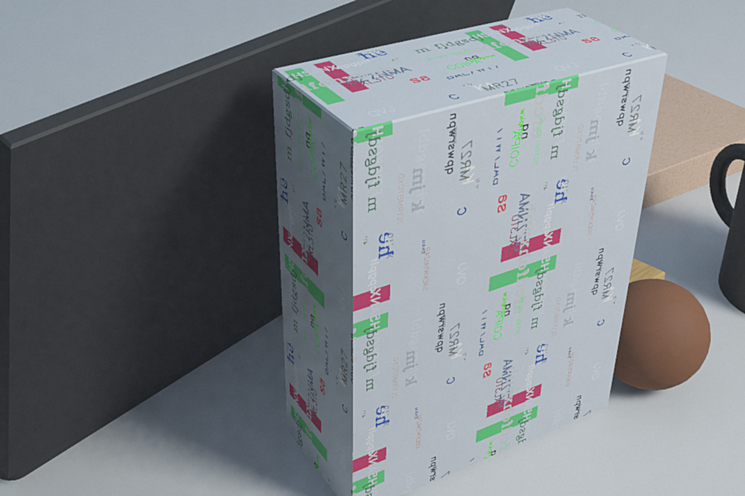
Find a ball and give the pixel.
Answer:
[660,335]

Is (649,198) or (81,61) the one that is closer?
(649,198)

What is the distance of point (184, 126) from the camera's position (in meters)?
0.408

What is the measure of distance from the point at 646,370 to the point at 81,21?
683 millimetres

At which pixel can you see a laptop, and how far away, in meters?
(156, 225), 0.436 meters

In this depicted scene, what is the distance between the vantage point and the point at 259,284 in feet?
1.789

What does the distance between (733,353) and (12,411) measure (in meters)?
0.369

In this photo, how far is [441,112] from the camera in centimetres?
38.0

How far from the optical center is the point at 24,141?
13.59 inches

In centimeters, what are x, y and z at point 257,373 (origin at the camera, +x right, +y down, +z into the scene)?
(-6.0, 6.6, 54.9)

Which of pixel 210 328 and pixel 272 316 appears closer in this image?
pixel 210 328

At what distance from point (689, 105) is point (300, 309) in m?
0.440

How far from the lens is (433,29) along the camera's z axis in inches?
20.37

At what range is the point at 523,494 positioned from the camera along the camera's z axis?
18.80 inches

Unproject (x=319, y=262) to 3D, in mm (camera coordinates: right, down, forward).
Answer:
(-21, 6, 420)

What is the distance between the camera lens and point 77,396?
0.474 m

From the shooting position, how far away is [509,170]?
41.2cm

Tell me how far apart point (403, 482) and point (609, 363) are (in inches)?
4.73

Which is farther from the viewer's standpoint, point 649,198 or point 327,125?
point 649,198
